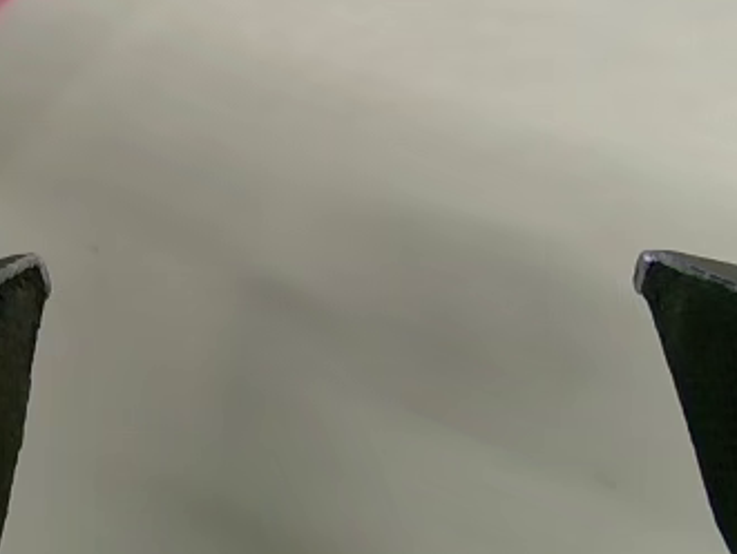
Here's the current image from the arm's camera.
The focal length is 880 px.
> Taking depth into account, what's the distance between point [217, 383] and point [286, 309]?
21 millimeters
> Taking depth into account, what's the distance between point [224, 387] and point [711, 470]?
87 millimeters
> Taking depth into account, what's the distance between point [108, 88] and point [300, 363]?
89 millimeters
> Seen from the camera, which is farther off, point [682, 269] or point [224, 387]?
Point [224, 387]
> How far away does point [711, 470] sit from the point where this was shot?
93 millimeters
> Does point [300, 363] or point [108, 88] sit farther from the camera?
Point [108, 88]
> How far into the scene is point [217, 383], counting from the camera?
156 millimeters
